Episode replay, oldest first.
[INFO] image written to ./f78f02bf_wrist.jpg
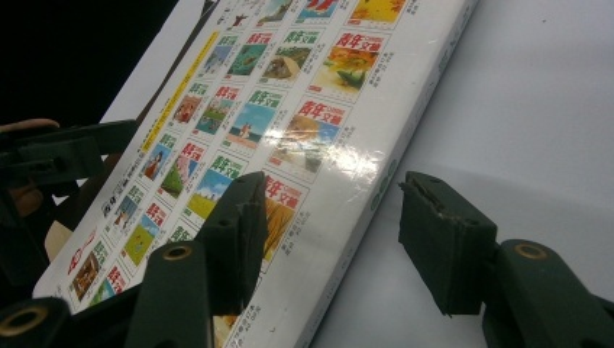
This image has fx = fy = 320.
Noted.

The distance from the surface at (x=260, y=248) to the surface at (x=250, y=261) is 0.5 inches.
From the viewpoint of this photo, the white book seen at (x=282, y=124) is 5.6 inches away.
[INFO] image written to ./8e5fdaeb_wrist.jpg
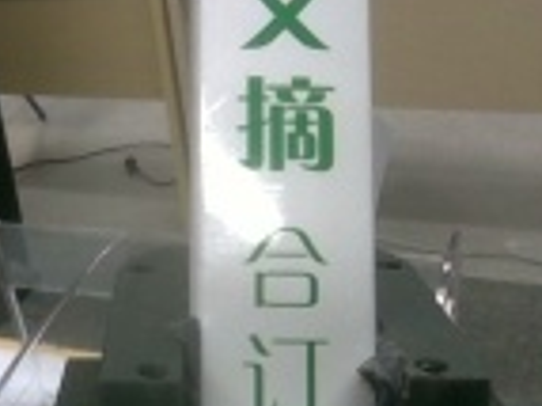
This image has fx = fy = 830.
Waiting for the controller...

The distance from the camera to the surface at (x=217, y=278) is 3.3 inches.
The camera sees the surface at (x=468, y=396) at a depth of 3.1 inches.
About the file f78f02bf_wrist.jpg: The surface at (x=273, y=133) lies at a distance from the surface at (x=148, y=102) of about 10.1 inches.
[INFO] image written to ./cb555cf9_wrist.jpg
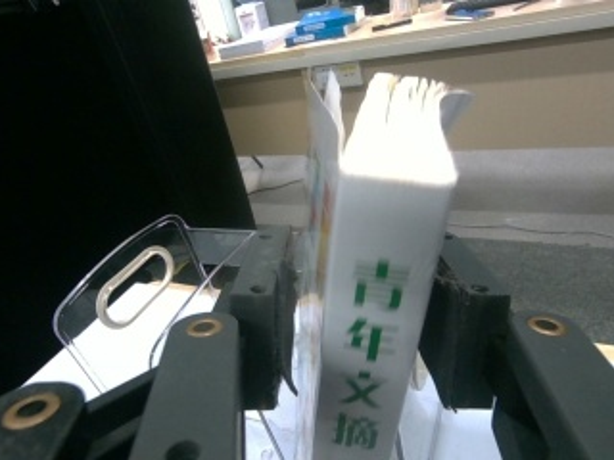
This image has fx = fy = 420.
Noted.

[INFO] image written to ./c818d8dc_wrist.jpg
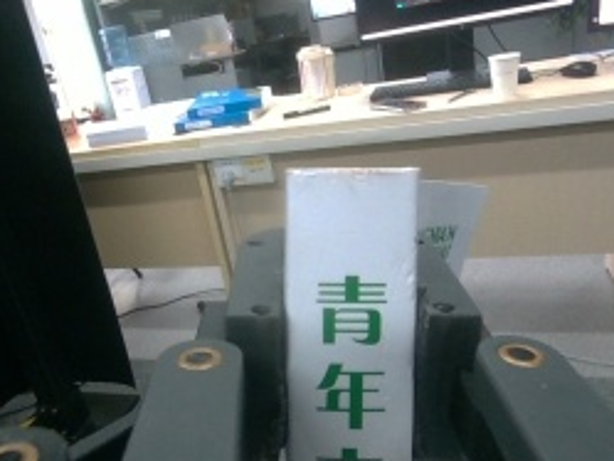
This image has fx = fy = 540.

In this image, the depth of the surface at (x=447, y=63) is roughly 68.2 inches.
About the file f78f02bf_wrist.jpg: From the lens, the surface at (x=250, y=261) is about 3.0 inches away.
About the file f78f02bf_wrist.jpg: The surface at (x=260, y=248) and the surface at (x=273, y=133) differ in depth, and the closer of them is the surface at (x=260, y=248).
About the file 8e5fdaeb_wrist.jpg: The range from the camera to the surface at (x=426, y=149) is 85.8 inches.
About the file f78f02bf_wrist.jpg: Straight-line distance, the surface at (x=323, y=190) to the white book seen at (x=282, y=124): 1.5 inches.
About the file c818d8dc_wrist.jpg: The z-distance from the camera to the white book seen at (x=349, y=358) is 3.4 inches.
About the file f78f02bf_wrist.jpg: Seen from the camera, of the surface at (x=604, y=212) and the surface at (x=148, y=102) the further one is the surface at (x=148, y=102).
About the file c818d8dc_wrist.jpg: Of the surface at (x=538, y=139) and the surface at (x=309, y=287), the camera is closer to the surface at (x=309, y=287).
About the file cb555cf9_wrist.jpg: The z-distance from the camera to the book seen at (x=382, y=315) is 2.9 inches.
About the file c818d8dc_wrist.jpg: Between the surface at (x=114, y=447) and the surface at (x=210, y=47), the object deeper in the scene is the surface at (x=210, y=47).
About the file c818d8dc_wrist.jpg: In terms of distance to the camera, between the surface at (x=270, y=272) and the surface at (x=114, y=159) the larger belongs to the surface at (x=114, y=159).
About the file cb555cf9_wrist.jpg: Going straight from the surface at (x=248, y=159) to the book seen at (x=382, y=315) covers 103.6 inches.
